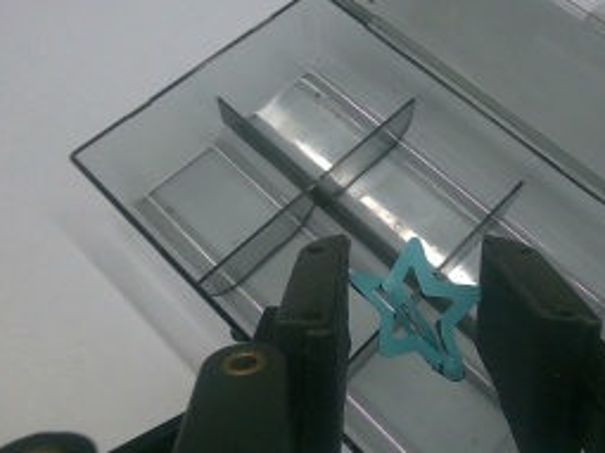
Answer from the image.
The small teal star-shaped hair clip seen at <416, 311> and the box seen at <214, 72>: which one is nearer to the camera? the small teal star-shaped hair clip
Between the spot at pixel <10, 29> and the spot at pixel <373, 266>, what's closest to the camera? the spot at pixel <373, 266>
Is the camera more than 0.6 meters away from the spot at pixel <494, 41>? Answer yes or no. no
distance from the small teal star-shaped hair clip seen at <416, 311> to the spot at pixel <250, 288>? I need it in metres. about 0.134 meters
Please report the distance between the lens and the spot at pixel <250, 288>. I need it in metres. about 0.214 meters
